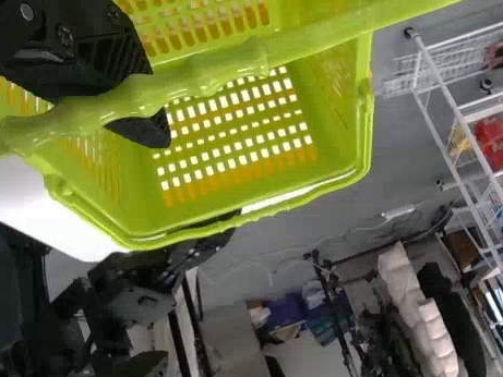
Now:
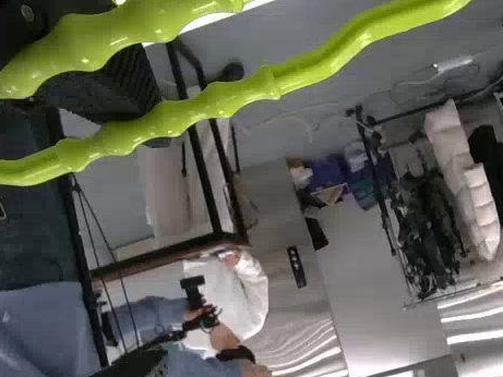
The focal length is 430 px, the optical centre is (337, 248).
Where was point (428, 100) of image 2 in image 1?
[378, 242]
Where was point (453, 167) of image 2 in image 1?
[407, 302]
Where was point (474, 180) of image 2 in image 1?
[427, 314]
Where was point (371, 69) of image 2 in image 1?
[326, 220]
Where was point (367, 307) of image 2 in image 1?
out of view
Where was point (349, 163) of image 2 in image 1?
[306, 301]
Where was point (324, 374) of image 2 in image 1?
out of view
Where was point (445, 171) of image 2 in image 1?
[400, 306]
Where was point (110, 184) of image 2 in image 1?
hidden
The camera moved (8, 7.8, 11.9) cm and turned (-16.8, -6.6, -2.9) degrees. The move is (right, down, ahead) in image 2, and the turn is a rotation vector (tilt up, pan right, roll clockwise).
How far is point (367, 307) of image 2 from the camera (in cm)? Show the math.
Match in image 1: out of view, so can't triangulate
Depth by eye ≈ 490.7 cm
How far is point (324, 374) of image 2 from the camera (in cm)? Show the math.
Match in image 1: out of view, so can't triangulate
Depth by eye ≈ 383.4 cm
